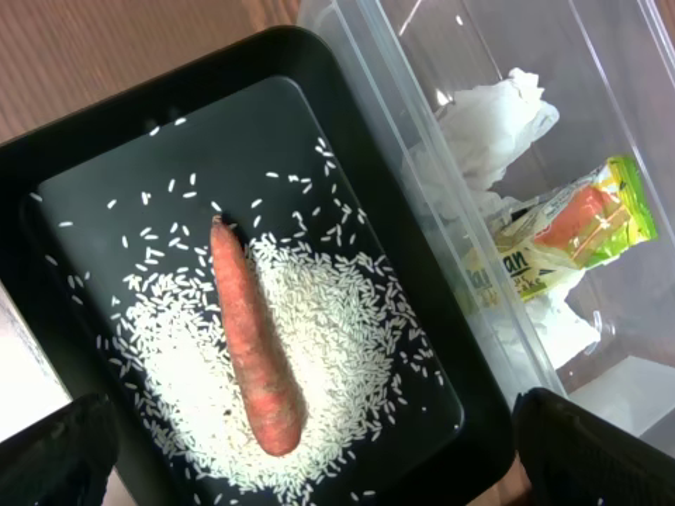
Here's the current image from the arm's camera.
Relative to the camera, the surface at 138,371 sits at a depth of 243 millimeters.
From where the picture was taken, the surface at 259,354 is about 240 millimeters away.
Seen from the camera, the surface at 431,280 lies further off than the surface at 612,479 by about 200 millimeters.
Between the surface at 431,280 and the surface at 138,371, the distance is 170 millimeters.
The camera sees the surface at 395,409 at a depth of 285 millimeters.
